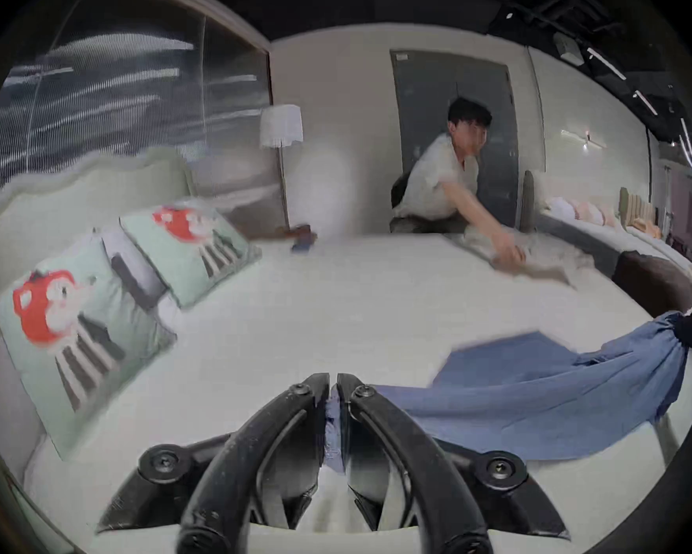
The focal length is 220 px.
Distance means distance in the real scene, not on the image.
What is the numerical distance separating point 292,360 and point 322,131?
240.6 cm

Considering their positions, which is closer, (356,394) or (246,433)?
(246,433)

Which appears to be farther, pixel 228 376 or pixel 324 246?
pixel 324 246

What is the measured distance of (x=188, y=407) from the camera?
0.251 metres

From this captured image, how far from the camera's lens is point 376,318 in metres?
0.445

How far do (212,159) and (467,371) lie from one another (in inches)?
68.90

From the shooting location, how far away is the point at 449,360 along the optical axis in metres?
0.318

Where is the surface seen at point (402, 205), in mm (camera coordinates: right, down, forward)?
(311, -396, 1179)

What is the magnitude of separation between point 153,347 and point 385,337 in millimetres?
483

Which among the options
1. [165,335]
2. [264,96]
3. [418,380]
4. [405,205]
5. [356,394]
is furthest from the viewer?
[264,96]

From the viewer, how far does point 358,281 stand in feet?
1.946

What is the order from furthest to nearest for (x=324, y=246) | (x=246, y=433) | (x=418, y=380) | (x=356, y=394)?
(x=324, y=246) > (x=418, y=380) > (x=356, y=394) > (x=246, y=433)

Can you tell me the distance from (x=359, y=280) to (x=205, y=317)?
41.6 centimetres

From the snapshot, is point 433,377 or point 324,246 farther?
point 324,246

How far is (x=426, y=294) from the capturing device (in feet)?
1.673

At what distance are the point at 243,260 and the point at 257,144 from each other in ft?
5.480

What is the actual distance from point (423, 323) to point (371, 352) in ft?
0.421

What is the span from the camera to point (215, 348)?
0.380 metres

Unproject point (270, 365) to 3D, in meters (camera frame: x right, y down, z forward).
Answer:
(-0.127, 0.149, 0.343)

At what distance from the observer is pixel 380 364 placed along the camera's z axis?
1.089 feet

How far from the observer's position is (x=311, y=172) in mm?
2243

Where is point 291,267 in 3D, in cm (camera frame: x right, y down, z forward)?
(-17.9, -3.3, 72.8)

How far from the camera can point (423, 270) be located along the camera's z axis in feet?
2.056
